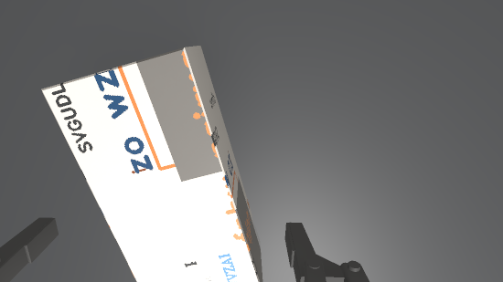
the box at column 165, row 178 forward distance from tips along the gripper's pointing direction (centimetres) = 2.5
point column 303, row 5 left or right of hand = right
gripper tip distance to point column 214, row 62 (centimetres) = 11.0
